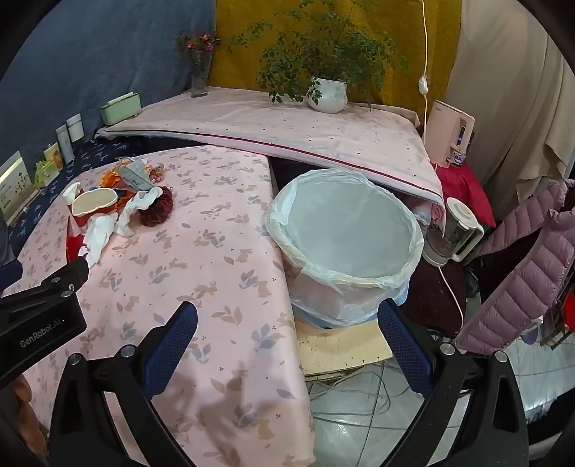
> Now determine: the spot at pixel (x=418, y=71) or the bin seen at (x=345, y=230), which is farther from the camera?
The more distant is the spot at pixel (x=418, y=71).
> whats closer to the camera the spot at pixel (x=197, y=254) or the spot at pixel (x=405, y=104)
It looks like the spot at pixel (x=197, y=254) is nearer.
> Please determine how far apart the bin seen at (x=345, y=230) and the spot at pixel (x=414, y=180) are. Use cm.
19.4 cm or so.
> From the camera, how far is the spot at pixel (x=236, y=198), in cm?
It's 37.1 cm away.
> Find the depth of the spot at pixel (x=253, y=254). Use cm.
I'd estimate 28.7 cm.
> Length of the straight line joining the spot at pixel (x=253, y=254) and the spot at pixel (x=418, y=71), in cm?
Approximately 96.7 cm.
